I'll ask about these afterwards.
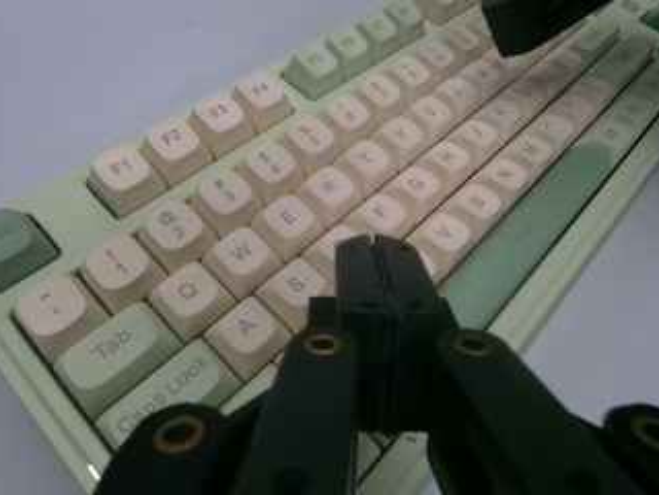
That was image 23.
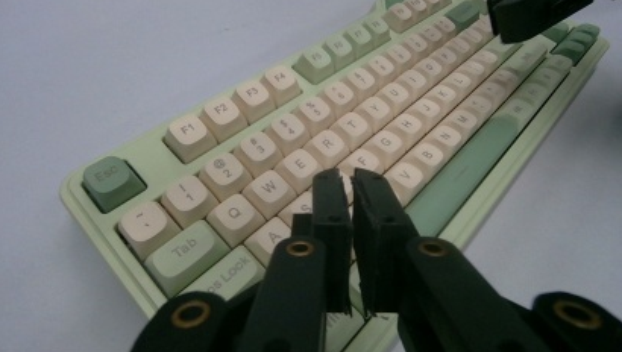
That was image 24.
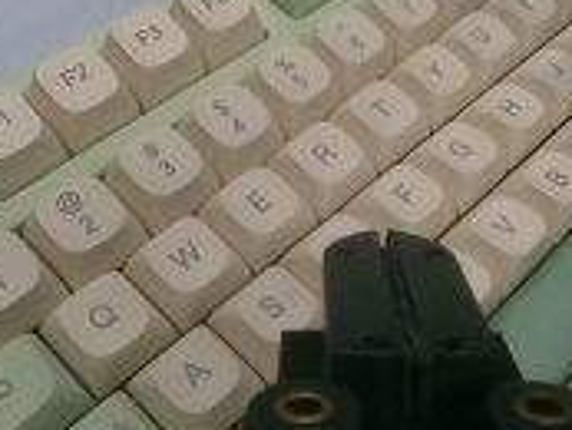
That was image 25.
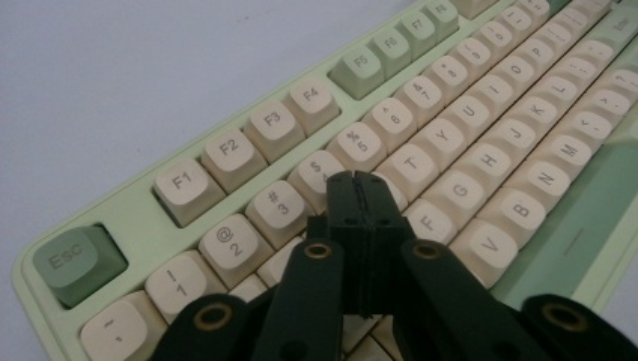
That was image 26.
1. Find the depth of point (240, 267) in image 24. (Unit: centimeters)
12.3 centimeters
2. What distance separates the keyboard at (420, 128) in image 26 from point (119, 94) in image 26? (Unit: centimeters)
15.9 centimeters
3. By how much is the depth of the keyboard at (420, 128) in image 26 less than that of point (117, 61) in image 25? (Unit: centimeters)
2.5 centimeters
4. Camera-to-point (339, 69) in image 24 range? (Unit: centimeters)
19.8 centimeters
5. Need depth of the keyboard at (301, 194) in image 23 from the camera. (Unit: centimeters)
14.7 centimeters
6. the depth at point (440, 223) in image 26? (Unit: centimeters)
10.9 centimeters
